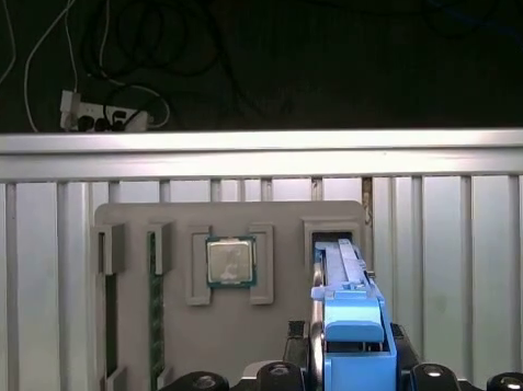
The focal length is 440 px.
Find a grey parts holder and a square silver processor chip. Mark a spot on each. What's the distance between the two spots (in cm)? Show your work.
Grey parts holder: at (167, 325), depth ≈ 33.1 cm
Square silver processor chip: at (230, 254), depth ≈ 32.2 cm
Offset across the image ≈ 7.7 cm
Depth offset = 33.1 - 32.2 = 0.9 cm
Distance = √(offset across the image² + depth offset²) = √(7.7² + 0.9²) = 7.8 cm
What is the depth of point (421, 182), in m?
0.35
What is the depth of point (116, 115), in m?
1.15
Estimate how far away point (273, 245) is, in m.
0.33
